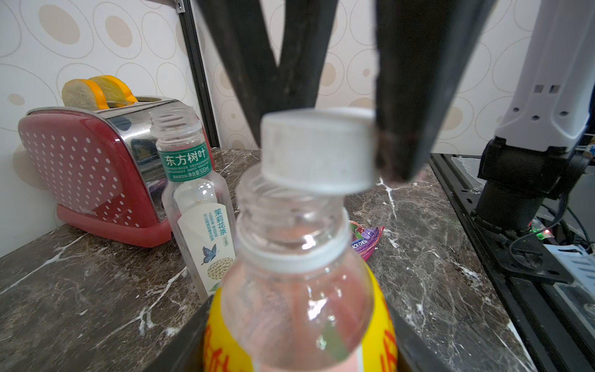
> Suppose I mirror this picture across its vertical axis. Would the bottle at column 195, row 198 then appear on the right or left?
Right.
> With zero at the image's left edge, would a horizontal ruler reading at the yellow-red label at column 372, row 357 exceed one at the green label at column 187, row 164?
Yes.
> After a horizontal flip of the picture, would the yellow-red label at column 372, row 357 sit further to the left or right than the bottle at column 195, row 198?
Left.
> Plotting raw top-origin pixel (x, y) centers on a standard y-up chart, which point sits nearer the chart's bottom, the yellow-red label at column 372, row 357 or the green label at column 187, row 164?
The green label.
> Which direction, left or right, do you sweep the green label at column 187, row 164 to get it closer to the gripper, as the camera sees it?
Right.
